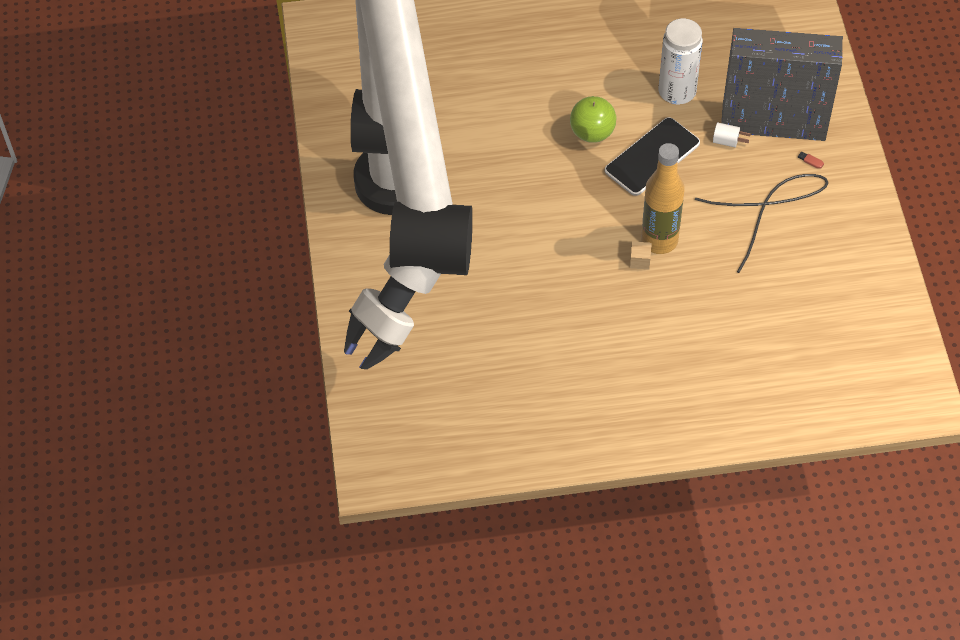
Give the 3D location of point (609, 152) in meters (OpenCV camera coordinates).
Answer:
(0.214, -0.276, 3.216)

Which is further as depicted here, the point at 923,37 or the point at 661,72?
the point at 923,37

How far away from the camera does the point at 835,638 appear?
365.8 cm

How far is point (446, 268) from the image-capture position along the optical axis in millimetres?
2743

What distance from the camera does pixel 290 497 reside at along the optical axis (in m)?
3.836

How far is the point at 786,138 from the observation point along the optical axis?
3224 millimetres

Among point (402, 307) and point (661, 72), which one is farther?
point (661, 72)

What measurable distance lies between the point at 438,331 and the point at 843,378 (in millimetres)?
627

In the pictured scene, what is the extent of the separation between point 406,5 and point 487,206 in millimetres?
487

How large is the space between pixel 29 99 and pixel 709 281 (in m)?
1.946

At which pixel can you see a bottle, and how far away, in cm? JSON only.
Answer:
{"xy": [663, 203], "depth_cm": 298.9}

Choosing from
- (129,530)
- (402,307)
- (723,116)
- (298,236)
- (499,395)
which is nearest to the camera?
(402,307)

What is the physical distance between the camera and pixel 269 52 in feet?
14.576

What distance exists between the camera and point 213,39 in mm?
4466

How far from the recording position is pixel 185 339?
4.036 meters

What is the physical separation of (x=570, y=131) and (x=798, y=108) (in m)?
0.376

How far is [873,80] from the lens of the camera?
14.331ft

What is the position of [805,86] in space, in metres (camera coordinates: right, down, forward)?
(0.519, -0.372, 3.108)
